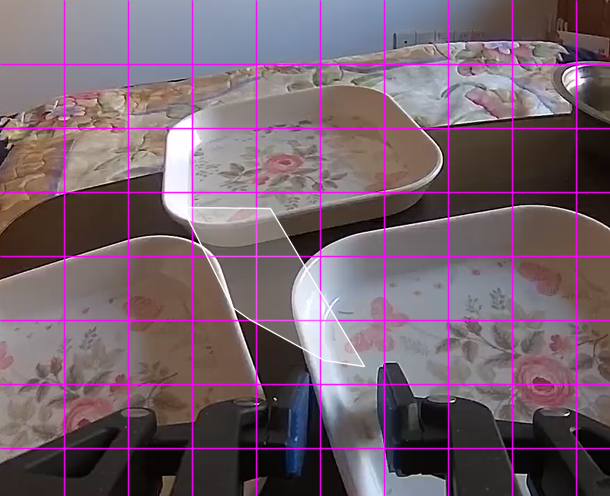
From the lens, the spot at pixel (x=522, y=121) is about 13 inches away.
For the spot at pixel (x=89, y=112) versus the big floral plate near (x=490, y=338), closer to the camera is the big floral plate near (x=490, y=338).
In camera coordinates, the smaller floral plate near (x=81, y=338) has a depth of 8 inches.
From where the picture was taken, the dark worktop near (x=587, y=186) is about 10 inches away.
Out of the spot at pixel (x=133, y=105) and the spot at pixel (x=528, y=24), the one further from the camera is the spot at pixel (x=528, y=24).
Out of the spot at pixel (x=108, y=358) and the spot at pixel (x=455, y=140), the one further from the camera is the spot at pixel (x=455, y=140).
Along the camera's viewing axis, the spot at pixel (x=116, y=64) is 72 inches out.
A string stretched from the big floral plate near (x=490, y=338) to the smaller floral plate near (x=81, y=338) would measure 7 inches.
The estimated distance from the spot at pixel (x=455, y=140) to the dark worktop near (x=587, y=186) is 4 inches.
